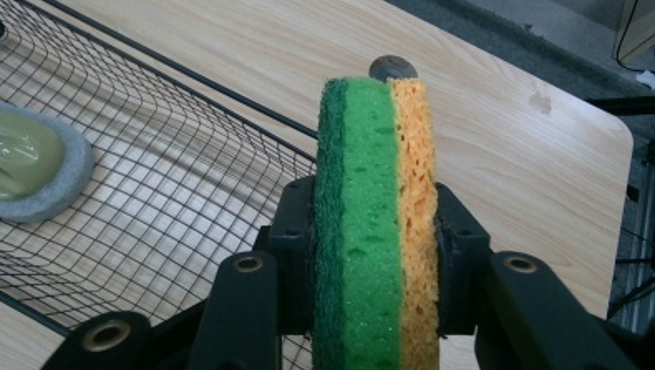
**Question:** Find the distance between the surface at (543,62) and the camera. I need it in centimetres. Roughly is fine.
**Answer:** Its depth is about 119 cm.

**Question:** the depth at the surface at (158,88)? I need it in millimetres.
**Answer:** Estimated at 311 mm.

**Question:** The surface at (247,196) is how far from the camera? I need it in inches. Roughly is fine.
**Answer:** Depth: 11 in.

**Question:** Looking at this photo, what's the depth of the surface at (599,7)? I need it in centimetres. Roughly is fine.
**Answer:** Its depth is about 129 cm.

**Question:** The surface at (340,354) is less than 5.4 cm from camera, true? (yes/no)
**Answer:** No

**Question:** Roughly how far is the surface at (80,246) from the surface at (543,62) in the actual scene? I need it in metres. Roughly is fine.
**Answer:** 1.37 m or so.

